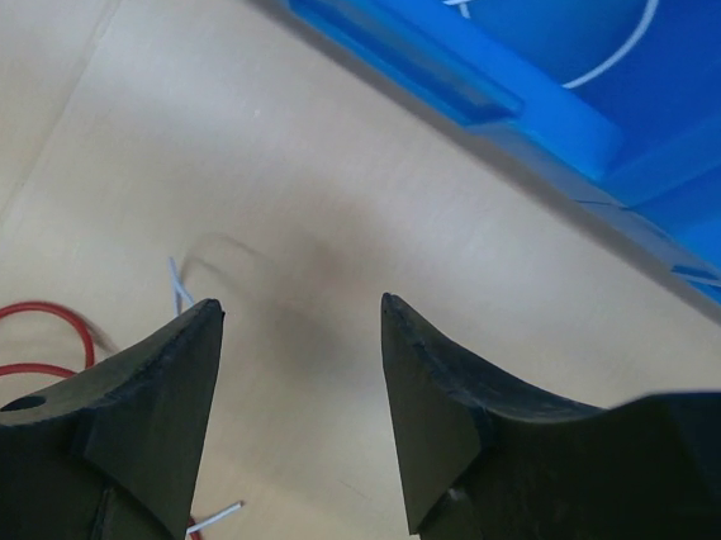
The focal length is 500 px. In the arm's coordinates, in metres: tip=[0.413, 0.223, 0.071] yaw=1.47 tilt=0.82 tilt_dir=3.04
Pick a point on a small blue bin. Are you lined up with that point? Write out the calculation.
Small blue bin: at (629, 141)
Where the gripper would land if it went straight down: (305, 288)
Offset right in the picture ~ 0.085 m
Offset up in the picture ~ 0.045 m
Picture right, in the arm's axes = (cos(yaw), sin(yaw)) = (cos(1.47), sin(1.47)) = (0.101, 0.995)
Picture up, in the arm's axes = (-sin(yaw), cos(yaw)) = (-0.995, 0.101)
Move = offset right * picture right + offset up * picture up = 0.085 * (0.101, 0.995) + 0.045 * (-0.995, 0.101) = (-0.036, 0.089) m
Goal = tip + move = (0.413, 0.223) + (-0.036, 0.089) = (0.377, 0.312) m
Distance to move = sqrt((-0.036)**2 + 0.089**2) = 0.096 m
Lined up (within 0.02 m)? 0.096 >= 0.02, so no
